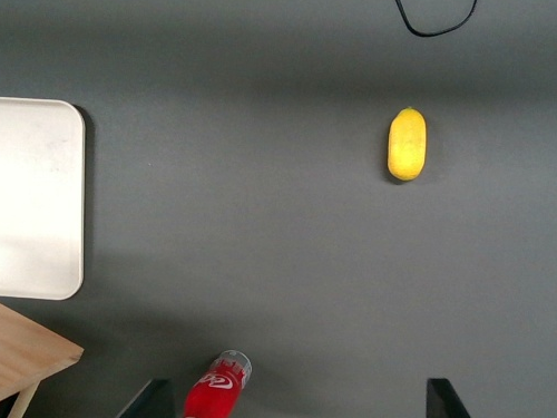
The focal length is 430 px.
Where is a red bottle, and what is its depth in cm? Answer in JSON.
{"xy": [212, 398], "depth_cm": 46.8}
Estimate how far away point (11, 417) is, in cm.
39.7
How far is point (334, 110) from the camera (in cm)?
56.4
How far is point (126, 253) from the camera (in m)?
0.587
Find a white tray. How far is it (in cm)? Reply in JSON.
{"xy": [21, 144], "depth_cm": 57.7}
